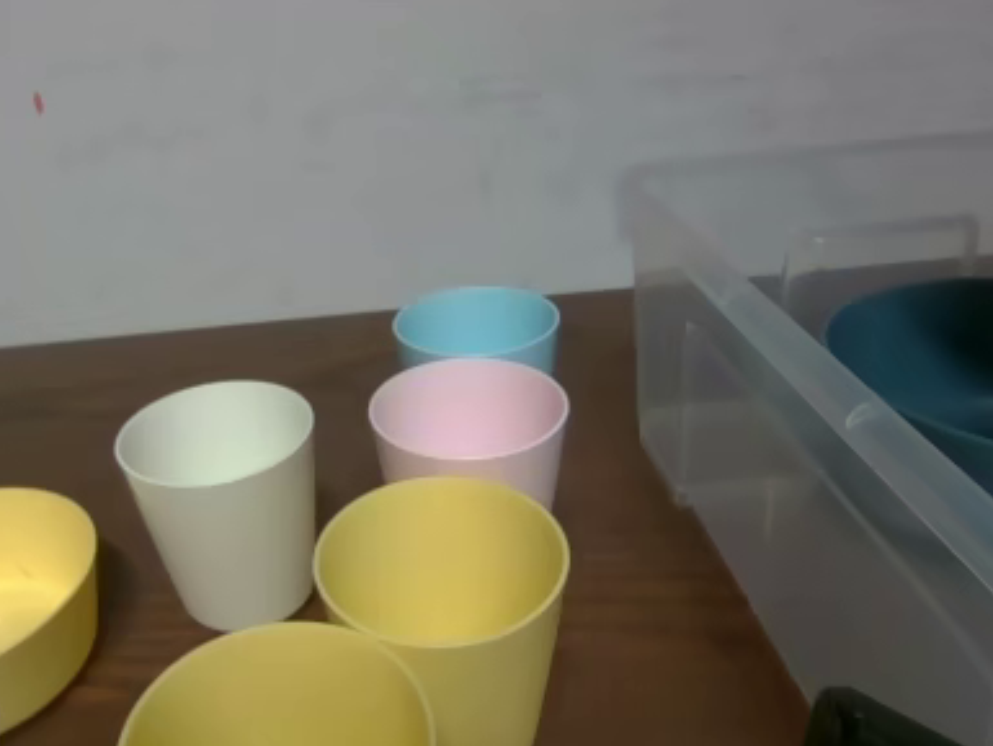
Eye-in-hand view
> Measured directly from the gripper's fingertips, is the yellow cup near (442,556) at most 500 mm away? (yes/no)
yes
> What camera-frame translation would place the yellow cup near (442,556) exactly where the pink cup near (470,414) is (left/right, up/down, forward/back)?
right 16 mm, then up 52 mm, then forward 62 mm
